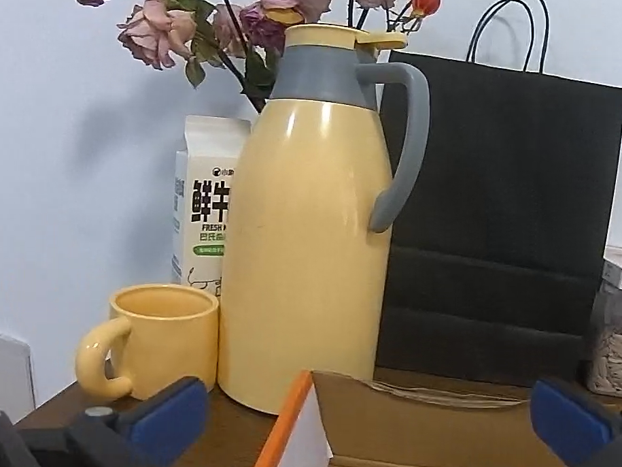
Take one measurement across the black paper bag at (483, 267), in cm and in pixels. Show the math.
Physical size ≈ 32.8 cm
Endpoints: (468, 378), (510, 70)
Apparent size = √((510 - 468)² + (378 - 70)²) = 311 px
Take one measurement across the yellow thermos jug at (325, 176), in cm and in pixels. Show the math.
Physical size ≈ 31.3 cm
Endpoints: (270, 412), (360, 30)
Apparent size = √((360 - 270)² + (412 - 30)²) = 392 px
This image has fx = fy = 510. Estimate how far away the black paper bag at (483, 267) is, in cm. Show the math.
Depth = focal length · physical size / apparent size = 510 · 32.8 / 311 = 53.8 cm
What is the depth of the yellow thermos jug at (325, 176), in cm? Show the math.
Depth = focal length · physical size / apparent size = 510 · 31.3 / 392 = 40.7 cm
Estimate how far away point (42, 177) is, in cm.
67.7
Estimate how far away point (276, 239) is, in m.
0.379
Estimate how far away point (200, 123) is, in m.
0.477
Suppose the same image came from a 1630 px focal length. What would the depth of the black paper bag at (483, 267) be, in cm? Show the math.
Depth = focal length · physical size / apparent size = 1630 · 32.8 / 311 = 171.9 cm
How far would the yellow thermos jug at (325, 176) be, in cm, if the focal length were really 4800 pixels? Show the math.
Depth = focal length · physical size / apparent size = 4800 · 31.3 / 392 = 383.3 cm
